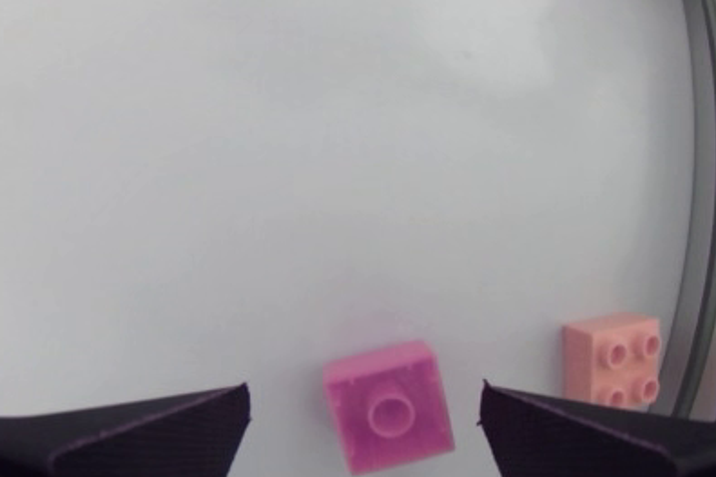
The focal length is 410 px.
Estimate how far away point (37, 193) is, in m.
0.12
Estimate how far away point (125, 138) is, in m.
0.12
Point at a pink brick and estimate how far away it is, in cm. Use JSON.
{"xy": [383, 383], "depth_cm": 11.2}
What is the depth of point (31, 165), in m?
0.12
